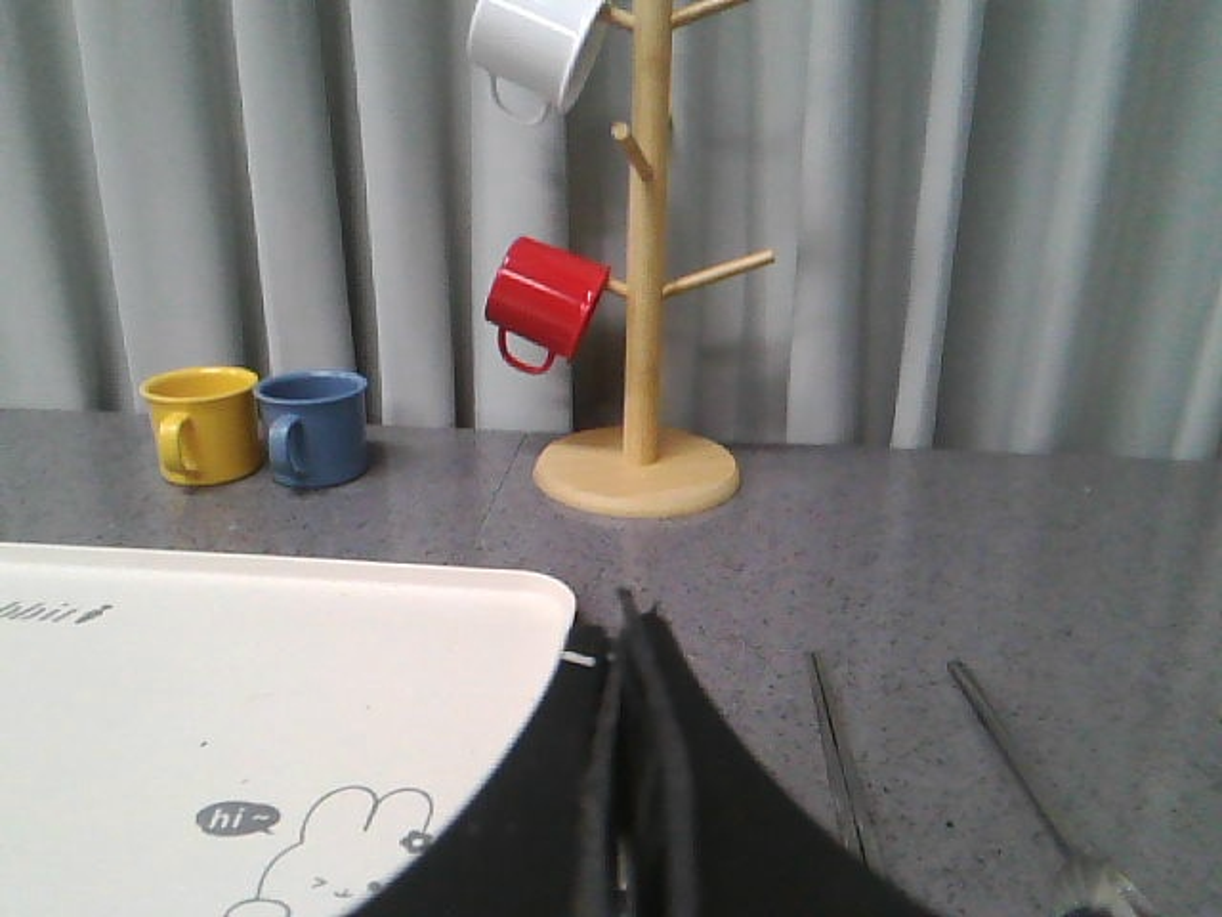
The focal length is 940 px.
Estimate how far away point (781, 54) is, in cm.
67.6
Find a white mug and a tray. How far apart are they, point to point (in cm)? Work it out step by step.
White mug: at (533, 50), depth ≈ 55.4 cm
Tray: at (231, 709), depth ≈ 42.0 cm
Offset across the image ≈ 36.8 cm
Depth offset = 55.4 − 42.0 = 13.4 cm
Total distance = √(offset across the image² + depth offset²) = √(36.8² + 13.4²) = 39.2 cm
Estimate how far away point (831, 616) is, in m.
0.51
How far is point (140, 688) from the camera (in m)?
0.43
